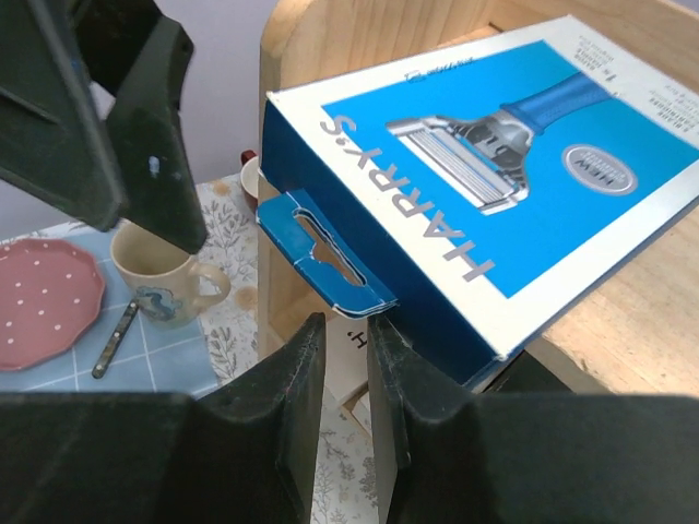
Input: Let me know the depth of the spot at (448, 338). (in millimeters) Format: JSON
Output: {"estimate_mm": 131}
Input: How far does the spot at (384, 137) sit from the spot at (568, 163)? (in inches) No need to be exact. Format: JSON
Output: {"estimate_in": 3}
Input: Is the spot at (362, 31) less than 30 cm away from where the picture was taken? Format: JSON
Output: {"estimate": true}
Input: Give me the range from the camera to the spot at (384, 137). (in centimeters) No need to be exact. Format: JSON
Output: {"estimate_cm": 15}
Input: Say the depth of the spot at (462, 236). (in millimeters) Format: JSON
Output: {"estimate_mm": 138}
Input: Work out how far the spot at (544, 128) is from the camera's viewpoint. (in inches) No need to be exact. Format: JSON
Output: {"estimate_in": 7}
